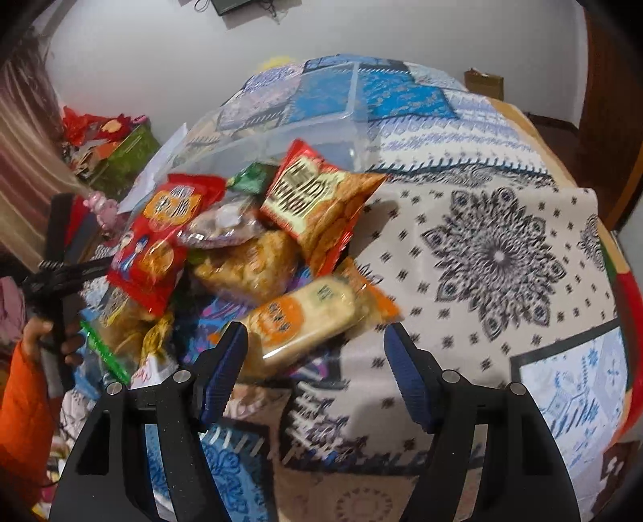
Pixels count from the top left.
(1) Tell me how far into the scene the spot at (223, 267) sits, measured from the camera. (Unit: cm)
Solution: 16.5 centimetres
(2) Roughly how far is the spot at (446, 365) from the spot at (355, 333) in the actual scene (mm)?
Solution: 53 millimetres
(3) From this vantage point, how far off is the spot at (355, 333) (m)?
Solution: 0.132 metres
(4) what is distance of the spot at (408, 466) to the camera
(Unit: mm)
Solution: 81 millimetres
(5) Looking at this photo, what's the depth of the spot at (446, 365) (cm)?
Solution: 10.6 centimetres
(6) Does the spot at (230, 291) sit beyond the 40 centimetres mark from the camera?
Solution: no
